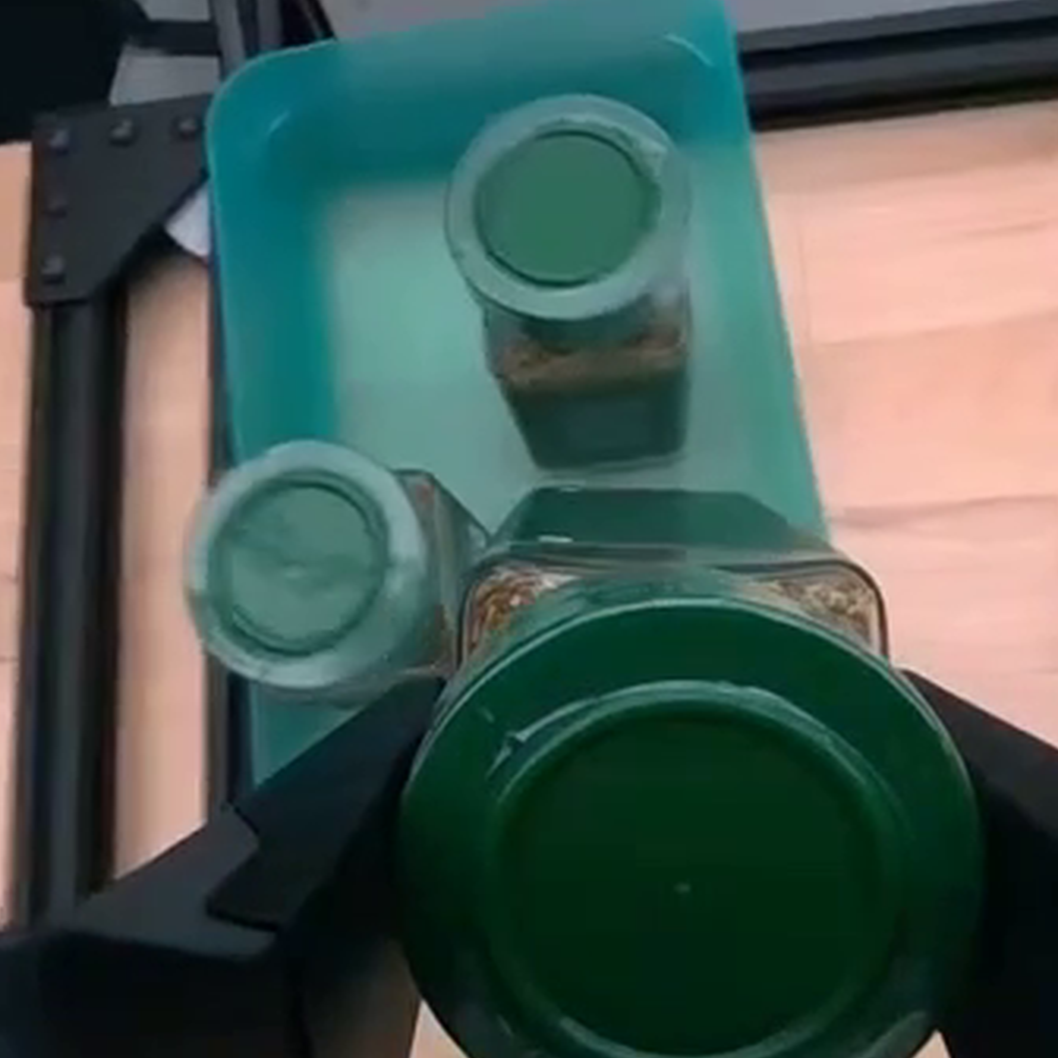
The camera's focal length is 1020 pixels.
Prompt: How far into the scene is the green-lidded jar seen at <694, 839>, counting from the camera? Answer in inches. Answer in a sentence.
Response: Relative to the camera, the green-lidded jar seen at <694, 839> sits at a depth of 3.0 inches.

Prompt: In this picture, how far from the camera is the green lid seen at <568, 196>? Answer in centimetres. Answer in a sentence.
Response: From the lens, the green lid seen at <568, 196> is about 18.0 centimetres away.

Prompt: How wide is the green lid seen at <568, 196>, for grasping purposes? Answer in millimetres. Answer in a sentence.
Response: The green lid seen at <568, 196> is roughly 32 millimetres across.

